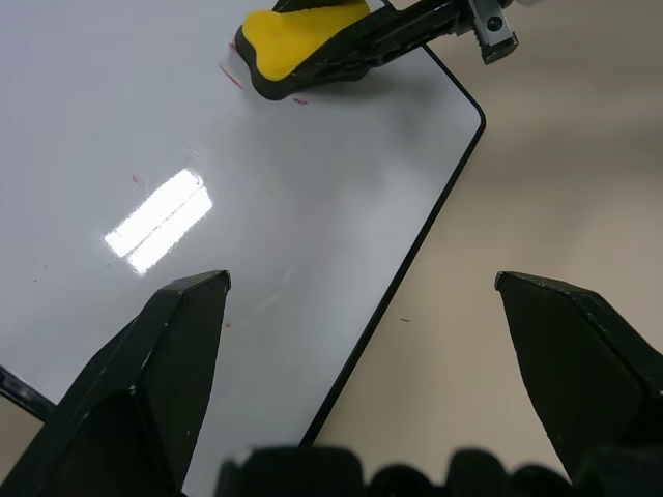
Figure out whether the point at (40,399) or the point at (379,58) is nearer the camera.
It looks like the point at (40,399) is nearer.

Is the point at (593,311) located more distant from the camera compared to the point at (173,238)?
No

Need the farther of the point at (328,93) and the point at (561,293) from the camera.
the point at (328,93)

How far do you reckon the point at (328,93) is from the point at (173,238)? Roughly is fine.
Around 4 inches, point to point.

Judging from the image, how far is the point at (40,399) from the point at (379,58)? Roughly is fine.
Close to 7 inches.

